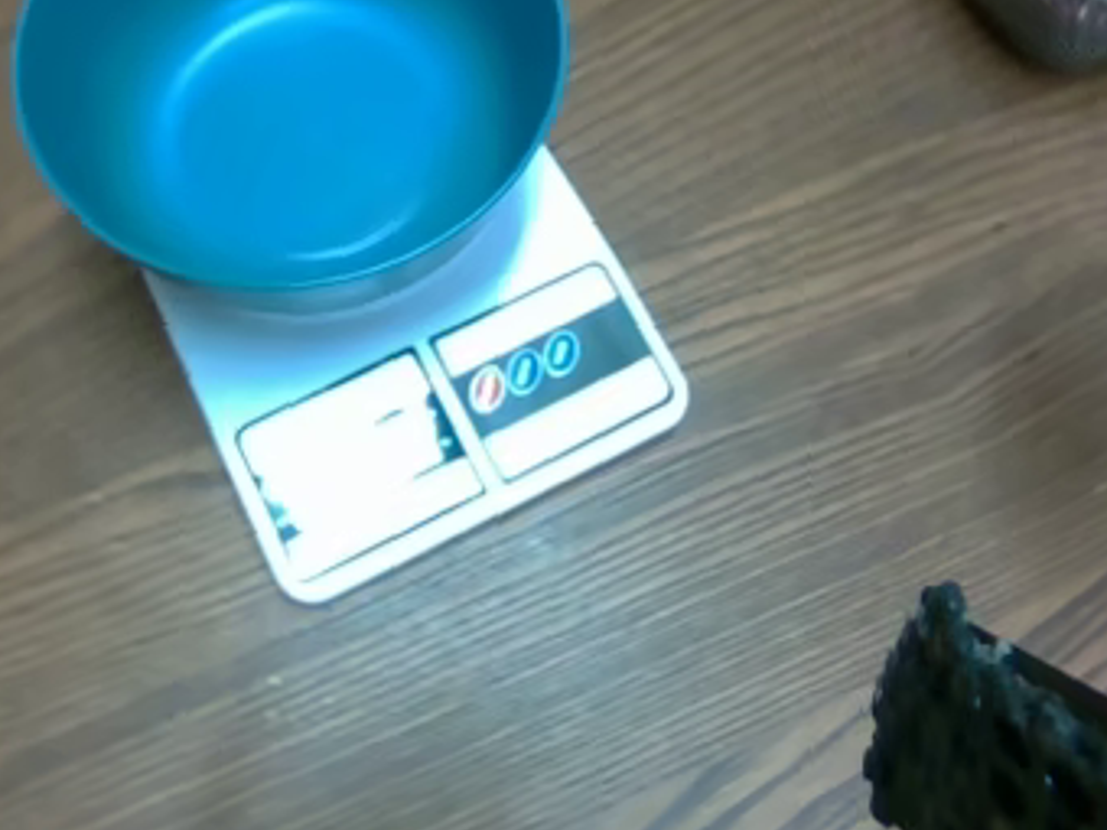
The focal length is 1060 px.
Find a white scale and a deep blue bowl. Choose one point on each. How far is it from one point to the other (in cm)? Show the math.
White scale: at (411, 411), depth ≈ 35.6 cm
Deep blue bowl: at (297, 21), depth ≈ 39.1 cm
Difference in the image plane ≈ 14.6 cm
Depth difference = 39.1 − 35.6 = 3.5 cm
Straight-line distance = √(difference in the image plane² + depth difference²) = √(14.6² + 3.5²) = 15.0 cm
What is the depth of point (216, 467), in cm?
37.1
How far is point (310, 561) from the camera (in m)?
0.342
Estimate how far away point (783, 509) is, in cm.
35.8
